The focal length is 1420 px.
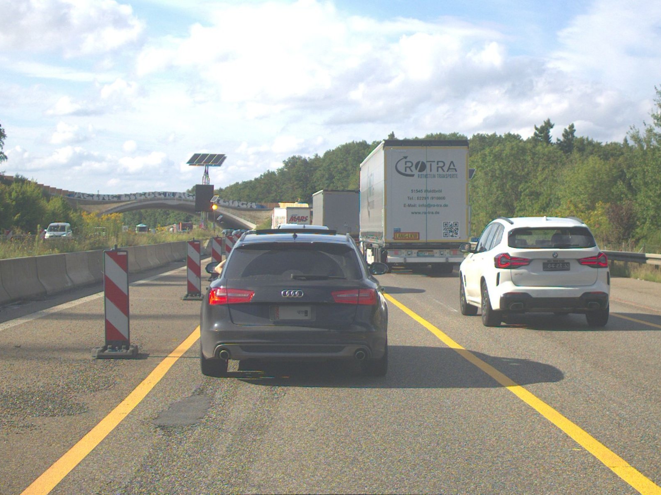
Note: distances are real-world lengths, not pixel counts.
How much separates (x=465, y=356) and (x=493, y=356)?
33 cm

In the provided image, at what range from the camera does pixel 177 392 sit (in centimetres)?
1285

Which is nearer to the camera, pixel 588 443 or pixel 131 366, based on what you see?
pixel 588 443

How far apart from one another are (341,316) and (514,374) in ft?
8.02

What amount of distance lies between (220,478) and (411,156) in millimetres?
33930

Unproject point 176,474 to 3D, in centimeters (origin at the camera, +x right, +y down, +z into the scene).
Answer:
(-95, 140, 874)

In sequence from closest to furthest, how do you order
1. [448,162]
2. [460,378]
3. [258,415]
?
1. [258,415]
2. [460,378]
3. [448,162]

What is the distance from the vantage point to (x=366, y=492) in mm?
8084

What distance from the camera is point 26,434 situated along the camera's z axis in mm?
10249

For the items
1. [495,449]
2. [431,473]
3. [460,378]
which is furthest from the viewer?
[460,378]

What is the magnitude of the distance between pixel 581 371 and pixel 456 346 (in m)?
3.26

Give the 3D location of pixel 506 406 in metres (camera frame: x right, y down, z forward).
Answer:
(1.50, 1.35, 12.09)

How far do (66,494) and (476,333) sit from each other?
12.7 m

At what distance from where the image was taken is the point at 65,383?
13.5 meters

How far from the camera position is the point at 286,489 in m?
8.18

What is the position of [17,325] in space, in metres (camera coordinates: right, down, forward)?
(-4.56, 1.13, 20.63)

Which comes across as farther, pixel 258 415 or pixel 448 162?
pixel 448 162

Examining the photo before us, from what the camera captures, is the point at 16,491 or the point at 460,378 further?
the point at 460,378

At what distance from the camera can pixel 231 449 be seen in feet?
31.3

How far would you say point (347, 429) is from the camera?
1048cm

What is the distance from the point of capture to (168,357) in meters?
16.3

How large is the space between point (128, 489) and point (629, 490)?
289 cm

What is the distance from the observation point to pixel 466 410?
458 inches
